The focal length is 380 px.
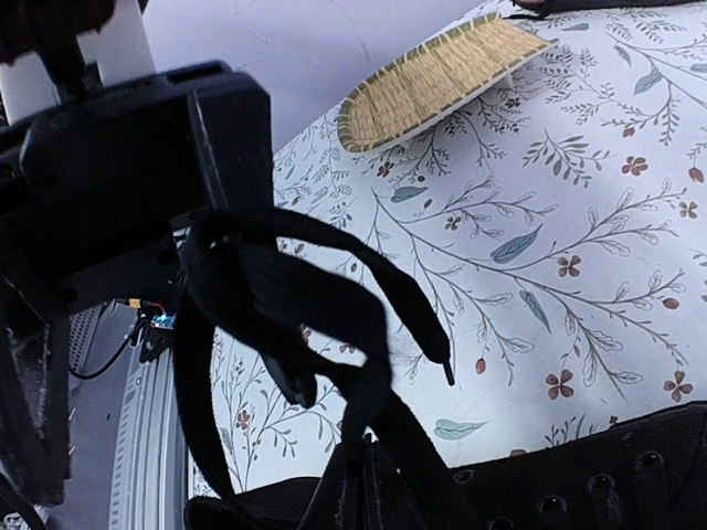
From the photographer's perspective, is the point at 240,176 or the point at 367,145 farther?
the point at 367,145

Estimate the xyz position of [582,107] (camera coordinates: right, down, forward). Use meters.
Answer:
(0.165, -0.112, 0.222)

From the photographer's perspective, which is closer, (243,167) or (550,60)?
(243,167)

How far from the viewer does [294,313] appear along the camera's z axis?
6.4 cm

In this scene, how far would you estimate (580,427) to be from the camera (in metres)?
0.13

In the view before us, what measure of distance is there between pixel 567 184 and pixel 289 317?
202mm

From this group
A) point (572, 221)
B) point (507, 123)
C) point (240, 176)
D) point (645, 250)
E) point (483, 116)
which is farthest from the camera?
point (483, 116)

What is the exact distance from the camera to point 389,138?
27.8 cm

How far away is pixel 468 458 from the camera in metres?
0.15

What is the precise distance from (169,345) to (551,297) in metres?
0.39

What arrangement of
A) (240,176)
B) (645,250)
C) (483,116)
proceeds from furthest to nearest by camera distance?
(483,116) → (645,250) → (240,176)

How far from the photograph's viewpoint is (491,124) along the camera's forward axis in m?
0.27

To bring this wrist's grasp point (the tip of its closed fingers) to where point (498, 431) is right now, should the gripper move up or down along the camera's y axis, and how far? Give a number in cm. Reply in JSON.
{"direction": "down", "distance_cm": 2.4}

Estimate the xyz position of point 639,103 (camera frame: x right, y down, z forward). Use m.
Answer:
(0.195, -0.109, 0.191)

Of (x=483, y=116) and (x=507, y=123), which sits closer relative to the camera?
(x=507, y=123)

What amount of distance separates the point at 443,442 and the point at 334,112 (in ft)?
1.45

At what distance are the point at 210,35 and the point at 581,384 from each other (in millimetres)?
599

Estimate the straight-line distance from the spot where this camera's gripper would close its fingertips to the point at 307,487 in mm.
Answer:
67

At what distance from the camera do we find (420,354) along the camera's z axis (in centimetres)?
20.0

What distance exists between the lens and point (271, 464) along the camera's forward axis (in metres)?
0.22

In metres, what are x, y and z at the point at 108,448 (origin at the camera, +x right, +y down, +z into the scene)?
(-0.306, 0.231, 0.359)

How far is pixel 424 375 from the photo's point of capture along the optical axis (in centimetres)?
19.1

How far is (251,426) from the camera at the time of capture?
9.66 inches

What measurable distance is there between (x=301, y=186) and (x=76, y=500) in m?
0.53

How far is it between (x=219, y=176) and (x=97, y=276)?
0.07 meters

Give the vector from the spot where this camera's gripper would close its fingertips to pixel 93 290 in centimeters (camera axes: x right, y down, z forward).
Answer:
(-9.1, -4.3, 1.4)

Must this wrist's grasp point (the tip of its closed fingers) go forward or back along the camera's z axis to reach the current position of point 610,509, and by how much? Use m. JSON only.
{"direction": "back", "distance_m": 0.020}
